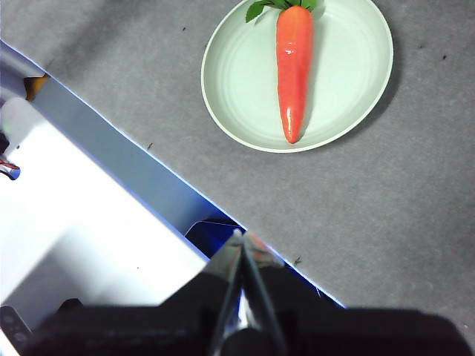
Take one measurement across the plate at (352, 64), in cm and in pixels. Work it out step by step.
Actual span ≈ 19.5 cm
Edges: (201, 76), (389, 76)
Span in the image = 389 − 201 = 188 px
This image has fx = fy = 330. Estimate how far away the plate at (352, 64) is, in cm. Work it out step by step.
Distance from the camera = focal length × actual span ÷ span in the image = 330 × 19.5 ÷ 188 = 34.2 cm
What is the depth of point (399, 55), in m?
0.343
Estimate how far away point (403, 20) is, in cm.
35.1
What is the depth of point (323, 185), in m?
0.336
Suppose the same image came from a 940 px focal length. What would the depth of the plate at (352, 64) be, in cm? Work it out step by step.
Distance from the camera = focal length × actual span ÷ span in the image = 940 × 19.5 ÷ 188 = 97.5 cm
